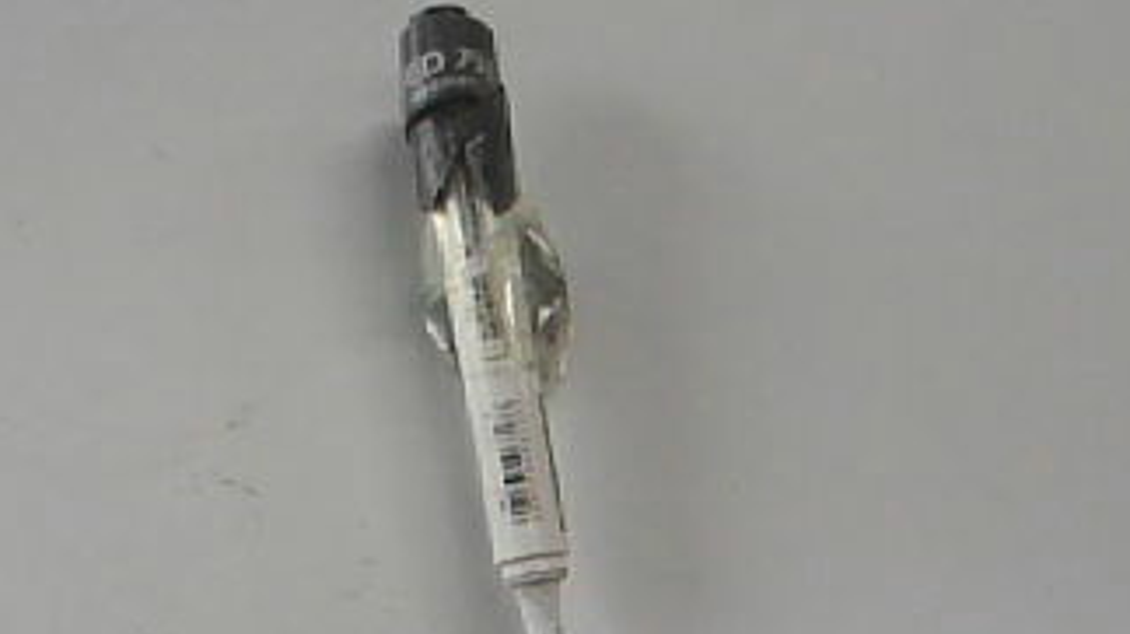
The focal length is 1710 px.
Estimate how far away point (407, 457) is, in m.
0.35
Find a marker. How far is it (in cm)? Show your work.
Position in the image: (495, 295)
Edge pixels: (424, 13), (565, 577)
Apparent span = √((565 - 424)² + (577 - 13)²) = 581 px
Actual span ≈ 11.3 cm
Depth = focal length · actual span / apparent span = 1710 · 11.3 / 581 = 33.3 cm
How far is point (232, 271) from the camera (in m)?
0.35
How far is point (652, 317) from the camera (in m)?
0.35
